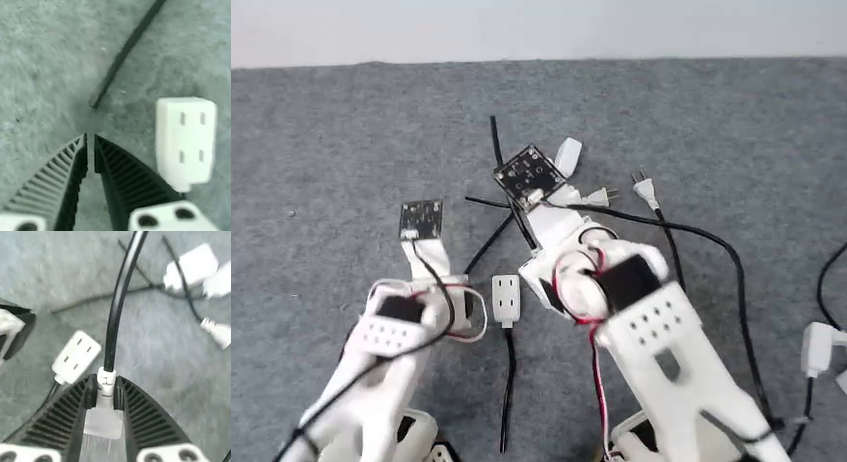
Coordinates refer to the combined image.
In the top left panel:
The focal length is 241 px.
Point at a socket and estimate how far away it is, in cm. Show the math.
Position in the image: (185, 140)
Opposite edges: (155, 144), (215, 145)
Size in pixels = sqrt((215 - 155)**2 + (145 - 144)**2) = 60 px
True size ~ 3.4 cm
Distance = focal length * true size / size in pixels = 241 * 3.4 / 60 = 13.7 cm
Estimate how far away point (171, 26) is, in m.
0.16
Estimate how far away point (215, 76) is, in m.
0.16
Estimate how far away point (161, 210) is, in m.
0.07
